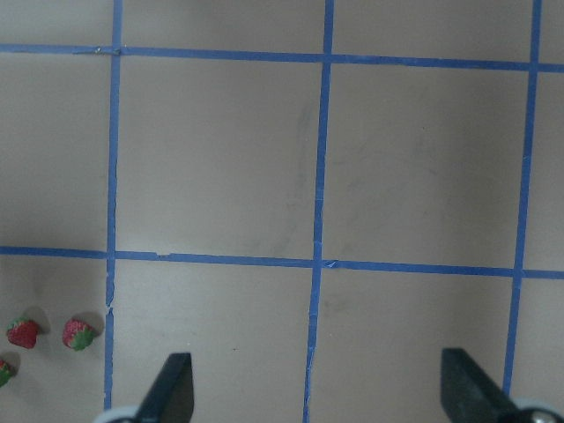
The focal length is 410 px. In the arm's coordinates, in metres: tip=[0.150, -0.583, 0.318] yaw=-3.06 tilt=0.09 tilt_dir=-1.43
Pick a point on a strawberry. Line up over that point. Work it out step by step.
Strawberry: at (22, 330)
Spot straight below the gripper: (298, 257)
Offset right in the picture ~ -0.317 m
Offset up in the picture ~ -0.073 m
Picture right, in the arm's axes = (cos(yaw), sin(yaw)) = (cos(-3.06), sin(-3.06)) = (-0.997, -0.082)
Picture up, in the arm's axes = (-sin(yaw), cos(yaw)) = (0.082, -0.997)
Move = offset right * picture right + offset up * picture up = -0.317 * (-0.997, -0.082) + (-0.073) * (0.082, -0.997) = (0.310, 0.099) m
New position = tip + move = (0.150, -0.583) + (0.310, 0.099) = (0.460, -0.484) m
Distance to move = sqrt(0.310**2 + 0.099**2) = 0.325 m
Lined up to begin with (within 0.02 m)? 0.325 >= 0.02, so no
